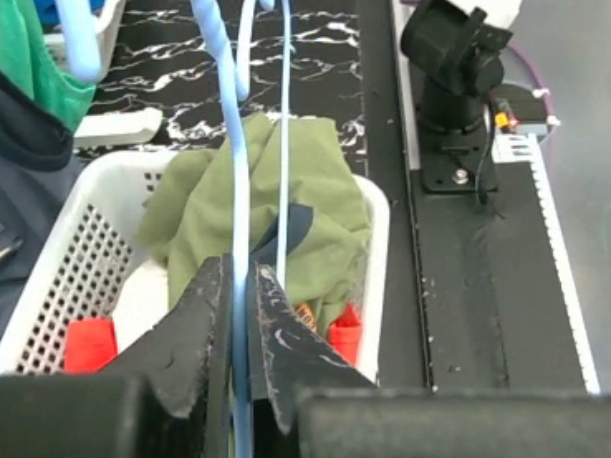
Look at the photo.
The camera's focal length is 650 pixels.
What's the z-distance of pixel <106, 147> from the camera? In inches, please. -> 27.4 inches
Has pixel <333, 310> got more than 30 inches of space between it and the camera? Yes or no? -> no
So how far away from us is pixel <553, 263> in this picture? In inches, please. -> 23.3 inches
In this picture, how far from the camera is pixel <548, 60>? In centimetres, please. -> 73.7 centimetres
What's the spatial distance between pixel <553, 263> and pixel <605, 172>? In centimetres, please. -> 12.5 centimetres
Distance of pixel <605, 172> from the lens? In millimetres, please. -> 649 millimetres
